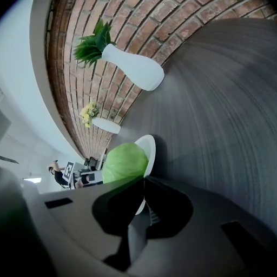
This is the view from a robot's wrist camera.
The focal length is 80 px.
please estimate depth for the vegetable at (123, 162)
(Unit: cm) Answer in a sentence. The depth of the vegetable at (123, 162) is 11.3 centimetres.
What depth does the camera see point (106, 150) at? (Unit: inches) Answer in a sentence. The range from the camera to point (106, 150) is 61.1 inches.
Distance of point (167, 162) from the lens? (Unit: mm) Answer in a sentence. The camera is separated from point (167, 162) by 107 millimetres.
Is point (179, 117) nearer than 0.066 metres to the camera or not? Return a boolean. False
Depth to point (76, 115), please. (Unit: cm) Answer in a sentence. Point (76, 115) is at a depth of 75.0 centimetres.
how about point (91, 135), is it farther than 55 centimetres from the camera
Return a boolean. True
